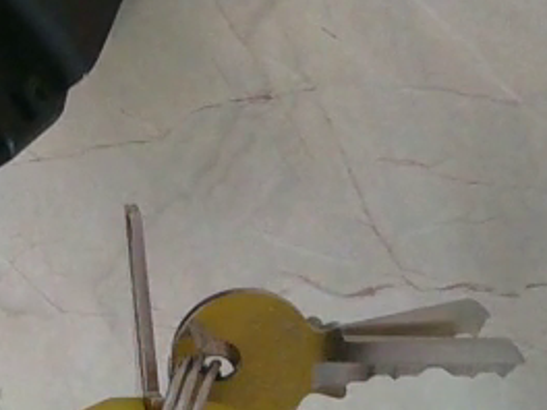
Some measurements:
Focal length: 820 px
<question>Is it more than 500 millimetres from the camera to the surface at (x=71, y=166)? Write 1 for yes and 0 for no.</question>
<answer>0</answer>
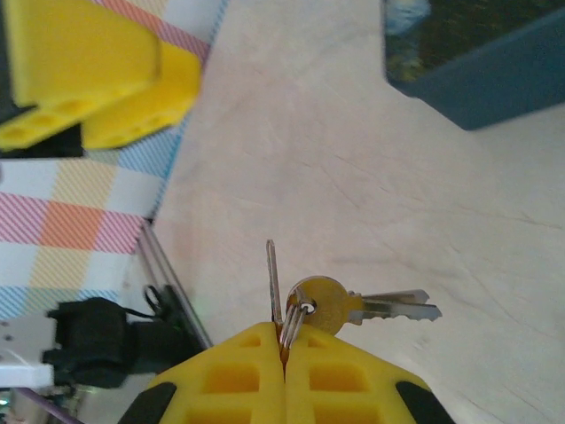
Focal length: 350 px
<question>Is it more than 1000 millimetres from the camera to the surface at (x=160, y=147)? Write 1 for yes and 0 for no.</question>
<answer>0</answer>
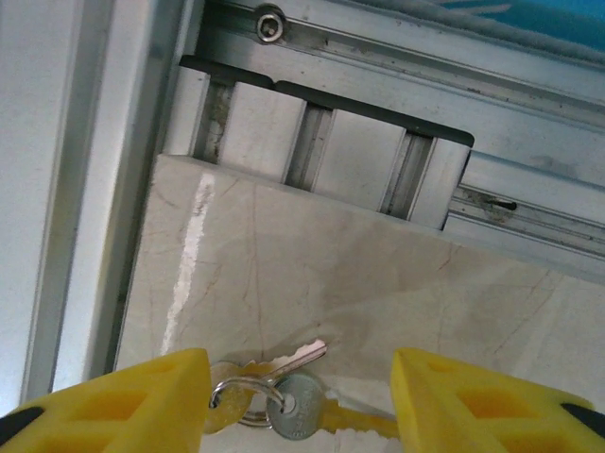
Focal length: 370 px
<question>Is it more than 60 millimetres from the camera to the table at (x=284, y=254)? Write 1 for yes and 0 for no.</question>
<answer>1</answer>
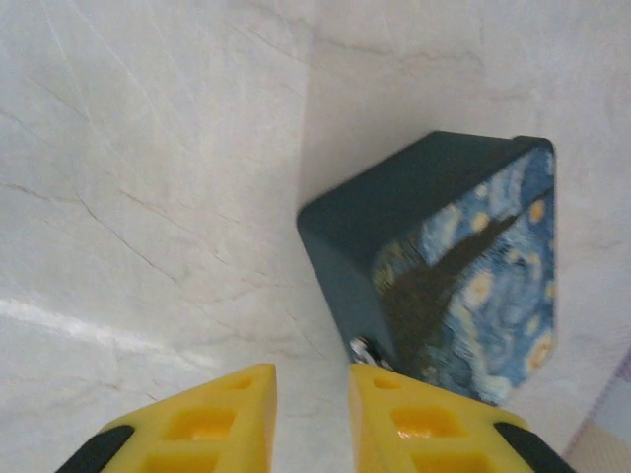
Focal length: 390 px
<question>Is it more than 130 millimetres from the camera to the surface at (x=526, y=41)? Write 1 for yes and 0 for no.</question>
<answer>1</answer>
